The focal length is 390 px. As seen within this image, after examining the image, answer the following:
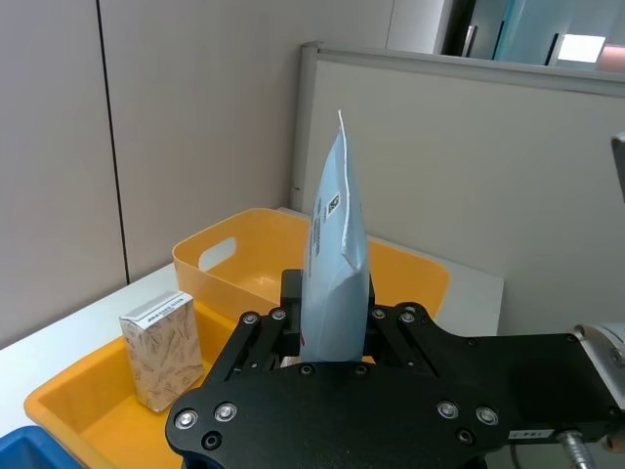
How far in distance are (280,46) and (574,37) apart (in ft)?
5.762

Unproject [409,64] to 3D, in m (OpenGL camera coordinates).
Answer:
(0.156, 0.271, -0.608)

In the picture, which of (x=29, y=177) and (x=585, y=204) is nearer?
(x=29, y=177)

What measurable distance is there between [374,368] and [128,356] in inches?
12.18

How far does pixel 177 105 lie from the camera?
48.9 cm

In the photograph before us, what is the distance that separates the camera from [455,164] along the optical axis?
0.635m

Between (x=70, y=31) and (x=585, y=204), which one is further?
(x=585, y=204)

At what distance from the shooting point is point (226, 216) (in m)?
0.675

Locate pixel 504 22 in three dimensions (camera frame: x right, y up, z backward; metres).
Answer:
(0.891, 0.981, -1.757)

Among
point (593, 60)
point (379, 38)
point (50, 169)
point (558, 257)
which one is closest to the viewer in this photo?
point (50, 169)

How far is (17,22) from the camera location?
12.39 inches

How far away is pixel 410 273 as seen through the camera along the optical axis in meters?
0.487

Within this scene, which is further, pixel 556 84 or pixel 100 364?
pixel 556 84

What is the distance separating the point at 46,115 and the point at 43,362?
248 millimetres

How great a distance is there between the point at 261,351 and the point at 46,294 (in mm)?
390

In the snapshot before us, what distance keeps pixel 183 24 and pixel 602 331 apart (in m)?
0.497

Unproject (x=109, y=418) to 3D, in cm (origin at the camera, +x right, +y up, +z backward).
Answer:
(-18.3, -16.6, -34.5)

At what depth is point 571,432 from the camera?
154 mm

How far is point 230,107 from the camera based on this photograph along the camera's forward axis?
57.7cm

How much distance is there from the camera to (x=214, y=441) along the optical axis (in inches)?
4.02

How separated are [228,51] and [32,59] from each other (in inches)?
10.13

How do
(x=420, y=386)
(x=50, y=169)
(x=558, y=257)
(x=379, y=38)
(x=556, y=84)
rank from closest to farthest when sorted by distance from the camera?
1. (x=420, y=386)
2. (x=50, y=169)
3. (x=556, y=84)
4. (x=558, y=257)
5. (x=379, y=38)

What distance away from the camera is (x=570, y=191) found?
0.565 metres
